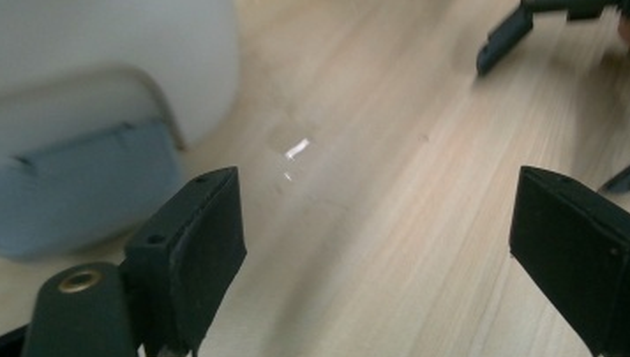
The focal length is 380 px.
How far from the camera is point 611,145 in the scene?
0.215 meters

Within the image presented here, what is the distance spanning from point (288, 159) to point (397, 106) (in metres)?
0.071

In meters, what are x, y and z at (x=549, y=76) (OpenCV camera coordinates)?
(0.152, -0.066, 0.236)

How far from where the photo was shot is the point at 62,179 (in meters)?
0.146

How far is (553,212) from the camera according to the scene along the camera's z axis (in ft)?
0.262

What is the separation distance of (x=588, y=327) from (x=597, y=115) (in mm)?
209

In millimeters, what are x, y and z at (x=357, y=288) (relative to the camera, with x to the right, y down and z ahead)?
(19, 48, 169)

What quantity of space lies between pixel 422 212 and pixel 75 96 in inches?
5.92

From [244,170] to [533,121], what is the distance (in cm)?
17.0

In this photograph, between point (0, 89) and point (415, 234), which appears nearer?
point (0, 89)

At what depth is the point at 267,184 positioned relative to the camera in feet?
0.614

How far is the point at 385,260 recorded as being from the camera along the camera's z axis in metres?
0.175

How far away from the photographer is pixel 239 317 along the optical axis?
160mm

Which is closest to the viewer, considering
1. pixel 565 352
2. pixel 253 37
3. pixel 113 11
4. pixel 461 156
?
pixel 113 11

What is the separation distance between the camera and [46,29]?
9.9 centimetres

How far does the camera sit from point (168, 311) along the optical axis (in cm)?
6.8

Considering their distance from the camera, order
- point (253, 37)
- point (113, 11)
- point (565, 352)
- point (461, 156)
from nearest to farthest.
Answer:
point (113, 11), point (565, 352), point (461, 156), point (253, 37)

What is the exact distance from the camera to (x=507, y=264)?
0.586 ft

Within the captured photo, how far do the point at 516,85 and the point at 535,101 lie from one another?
1.5cm

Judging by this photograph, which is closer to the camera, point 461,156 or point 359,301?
point 359,301

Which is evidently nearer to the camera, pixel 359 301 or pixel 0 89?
pixel 0 89

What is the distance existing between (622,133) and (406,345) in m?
0.188

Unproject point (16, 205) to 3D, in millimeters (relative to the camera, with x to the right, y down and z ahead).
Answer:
(-105, 10, 141)
